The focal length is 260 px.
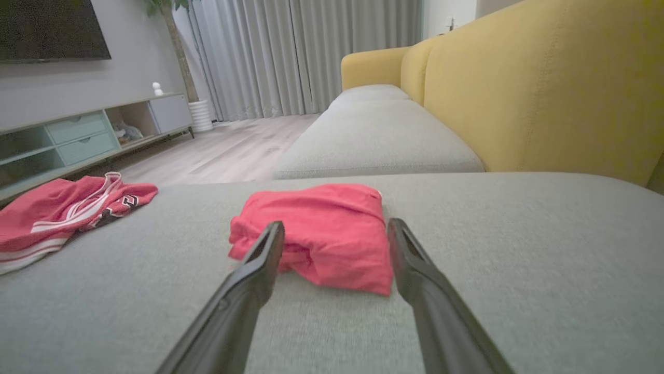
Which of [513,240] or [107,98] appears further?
[107,98]

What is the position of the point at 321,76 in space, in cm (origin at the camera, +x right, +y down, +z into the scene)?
(-15.8, -182.7, 353.8)

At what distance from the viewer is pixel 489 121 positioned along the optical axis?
64.3 cm

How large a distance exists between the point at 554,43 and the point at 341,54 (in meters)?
3.43

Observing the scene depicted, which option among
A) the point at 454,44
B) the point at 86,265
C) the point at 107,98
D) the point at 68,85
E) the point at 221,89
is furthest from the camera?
the point at 221,89

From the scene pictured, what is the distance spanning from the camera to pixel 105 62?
229.7 centimetres

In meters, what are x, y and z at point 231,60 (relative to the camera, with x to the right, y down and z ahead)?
(-1.433, -2.085, 3.567)

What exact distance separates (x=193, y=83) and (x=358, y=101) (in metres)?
2.62

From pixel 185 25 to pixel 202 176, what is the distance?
9.523 ft

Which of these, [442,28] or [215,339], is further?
[442,28]

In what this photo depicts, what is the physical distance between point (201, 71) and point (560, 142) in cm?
433.9

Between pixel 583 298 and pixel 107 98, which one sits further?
pixel 107 98

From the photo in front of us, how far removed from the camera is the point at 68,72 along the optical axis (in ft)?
6.56

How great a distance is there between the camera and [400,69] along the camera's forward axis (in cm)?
254.6

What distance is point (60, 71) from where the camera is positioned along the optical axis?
6.345ft

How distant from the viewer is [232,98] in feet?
12.49

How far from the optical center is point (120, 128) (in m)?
2.31

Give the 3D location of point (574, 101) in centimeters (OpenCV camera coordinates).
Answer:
(45.9, -20.4, 46.7)

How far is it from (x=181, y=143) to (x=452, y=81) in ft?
9.18

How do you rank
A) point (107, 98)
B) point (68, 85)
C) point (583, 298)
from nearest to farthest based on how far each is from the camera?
1. point (583, 298)
2. point (68, 85)
3. point (107, 98)

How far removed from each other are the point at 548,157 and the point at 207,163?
2.13 m

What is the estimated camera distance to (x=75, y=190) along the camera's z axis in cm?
42.6

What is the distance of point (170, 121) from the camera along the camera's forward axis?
263.1cm
